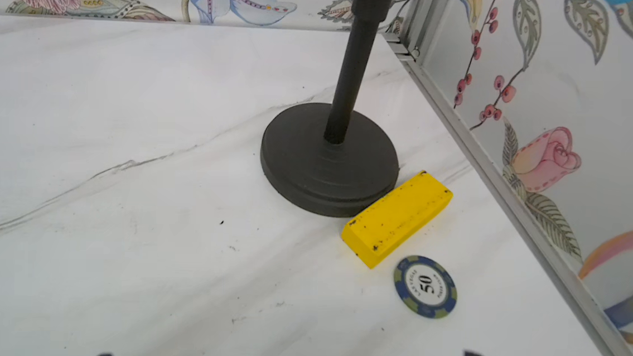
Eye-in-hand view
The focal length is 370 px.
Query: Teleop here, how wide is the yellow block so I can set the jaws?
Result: 1.2 in, roughly.
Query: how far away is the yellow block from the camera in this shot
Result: About 10.8 in.
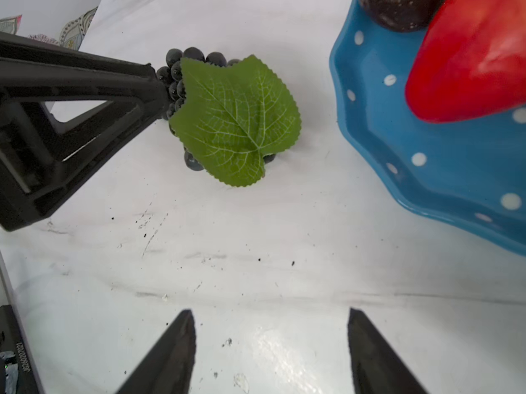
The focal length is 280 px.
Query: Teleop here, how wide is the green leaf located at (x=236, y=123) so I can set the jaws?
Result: 2.6 in, roughly.
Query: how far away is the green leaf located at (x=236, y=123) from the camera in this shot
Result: About 5.9 in.
